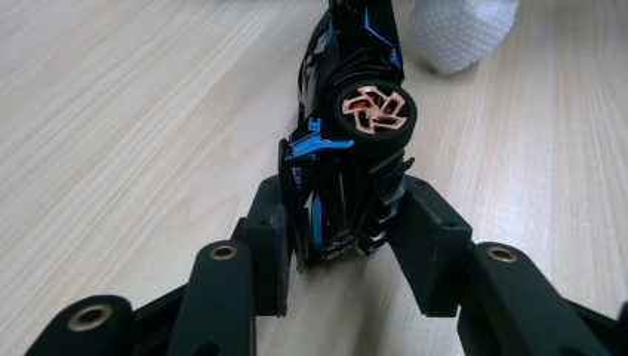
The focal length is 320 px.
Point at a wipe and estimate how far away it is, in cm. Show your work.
Pixel: (458, 27)
Edge pixels: (411, 36), (504, 36)
Size in the image = 504 − 411 = 93 px
True size ≈ 4.6 cm
Depth = focal length × true size ÷ size in the image = 320 × 4.6 ÷ 93 = 15.8 cm
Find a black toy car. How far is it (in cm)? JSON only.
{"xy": [342, 166], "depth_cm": 7.6}
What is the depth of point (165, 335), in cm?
6.2
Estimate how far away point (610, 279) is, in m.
0.116
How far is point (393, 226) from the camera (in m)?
0.088
